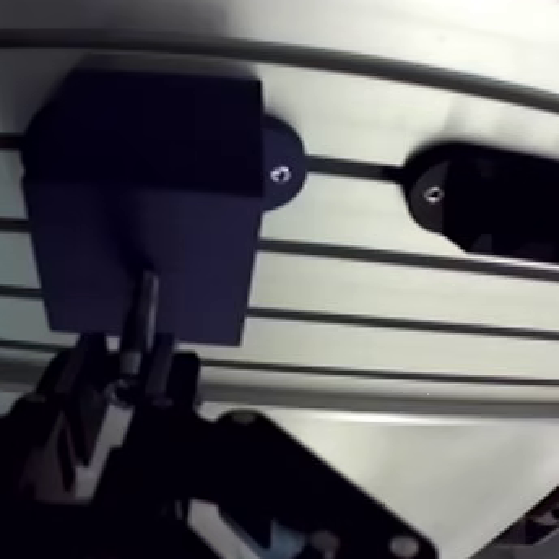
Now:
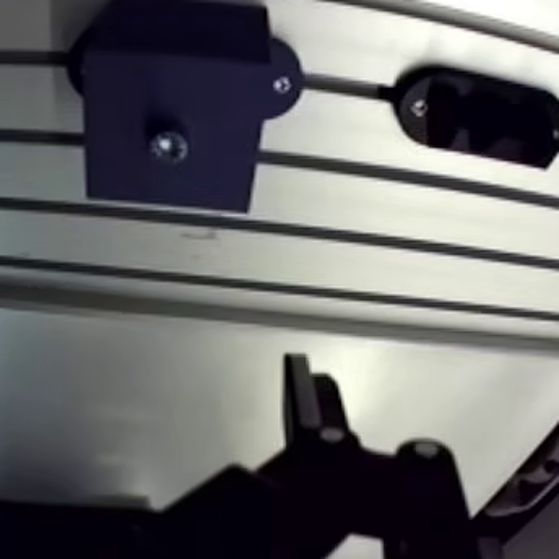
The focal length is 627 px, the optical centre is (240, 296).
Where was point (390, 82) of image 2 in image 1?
[401, 162]
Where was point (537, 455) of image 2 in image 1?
[544, 503]
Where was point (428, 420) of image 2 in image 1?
[429, 482]
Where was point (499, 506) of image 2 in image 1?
[503, 545]
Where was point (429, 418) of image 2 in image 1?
[430, 481]
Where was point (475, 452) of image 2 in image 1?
[481, 502]
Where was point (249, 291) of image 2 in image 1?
[238, 370]
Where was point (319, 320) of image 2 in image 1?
[315, 397]
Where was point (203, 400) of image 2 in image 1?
hidden
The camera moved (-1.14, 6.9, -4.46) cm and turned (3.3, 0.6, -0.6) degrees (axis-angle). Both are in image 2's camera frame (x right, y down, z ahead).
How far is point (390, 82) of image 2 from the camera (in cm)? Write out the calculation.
Match in image 1: (401, 162)
Lens distortion: too large to triangulate
Estimated depth ~ 30.2 cm
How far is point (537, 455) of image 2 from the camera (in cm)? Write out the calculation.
Match in image 1: (544, 503)
Lens distortion: too large to triangulate
Estimated depth ~ 55.4 cm
